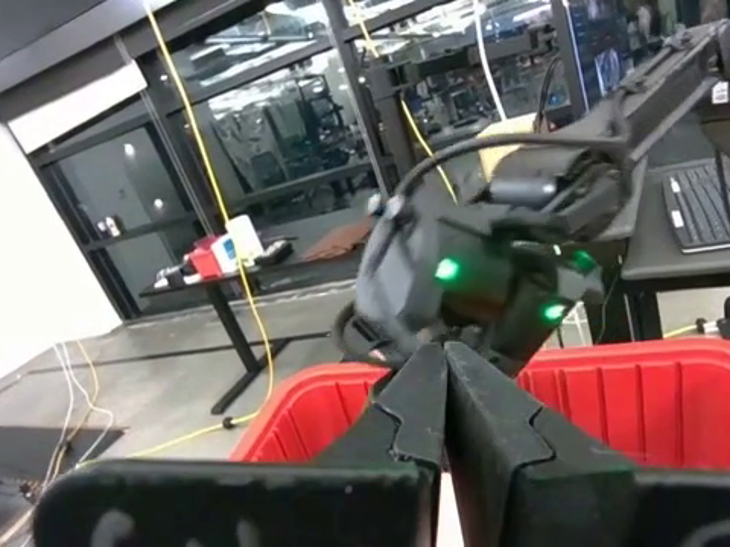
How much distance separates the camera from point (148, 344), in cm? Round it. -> 450cm
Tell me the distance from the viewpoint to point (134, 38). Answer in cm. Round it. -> 438cm
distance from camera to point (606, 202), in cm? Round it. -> 27cm
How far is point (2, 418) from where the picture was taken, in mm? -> 3938mm
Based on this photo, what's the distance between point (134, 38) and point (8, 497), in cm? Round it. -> 363cm
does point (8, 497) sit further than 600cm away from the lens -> No
